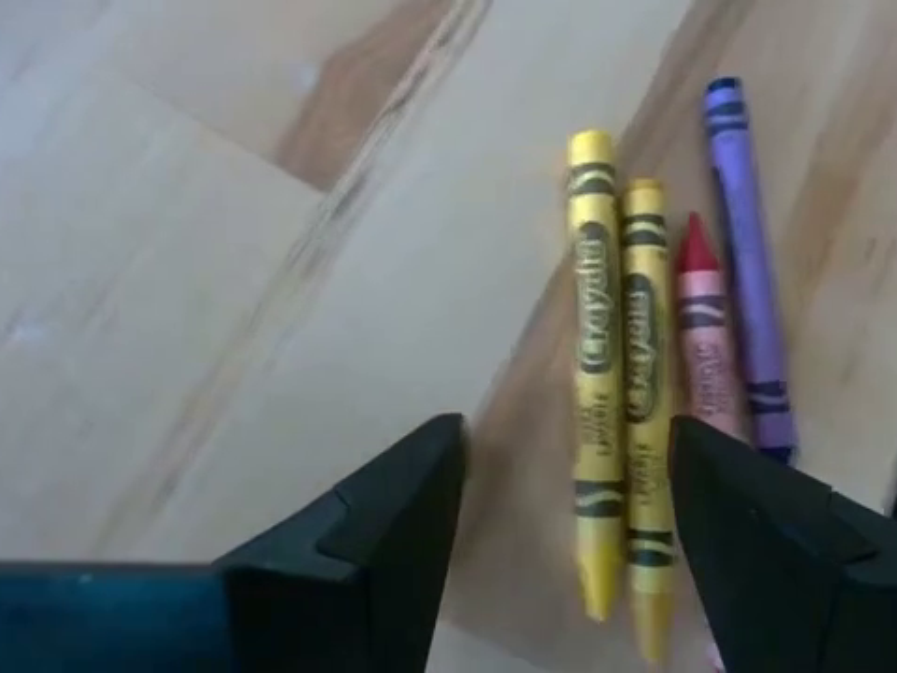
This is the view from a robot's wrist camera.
[request] Pushed sideways the short way to the frame's border, which border does the purple crayon at pixel column 727, row 129 hit, right or left?
A: left
B: right
[reply] B
[request] Say someone nudges the purple crayon at pixel column 727, row 129 straight toward the middle of the picture. Would it slide right or left?
A: left
B: right
[reply] A
[request] After exchanging the two side halves of this picture, would the left half contain the yellow crayon at pixel column 598, row 485?
A: no
B: yes
[reply] B
[request] Suppose a toy car drives from the yellow crayon at pixel column 598, row 485 straight to the photo's left side. Does it have to cross the middle of the photo?
A: yes
B: no
[reply] A
